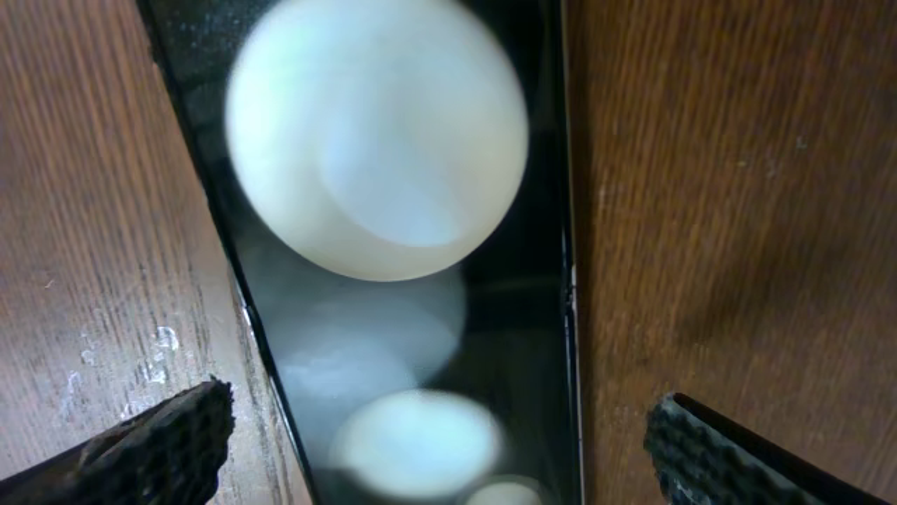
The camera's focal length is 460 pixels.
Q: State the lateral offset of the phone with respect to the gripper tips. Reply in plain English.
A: The left-right offset of the phone with respect to the end effector is 0.3 cm right.
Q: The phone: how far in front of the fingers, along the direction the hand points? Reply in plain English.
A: The axial distance from the jaws to the phone is 1.4 cm.
